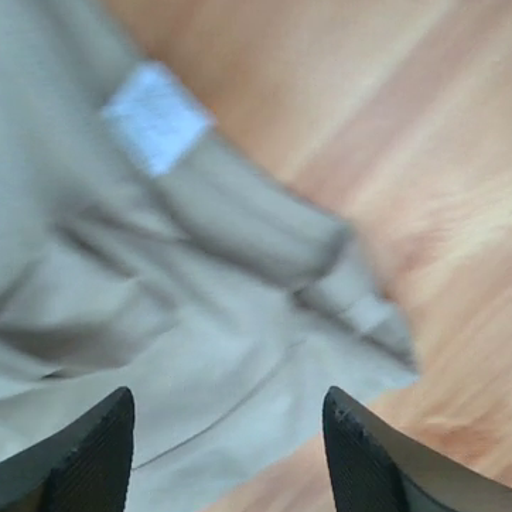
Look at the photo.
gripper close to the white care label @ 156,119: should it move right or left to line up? left
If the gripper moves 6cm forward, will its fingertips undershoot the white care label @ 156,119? yes
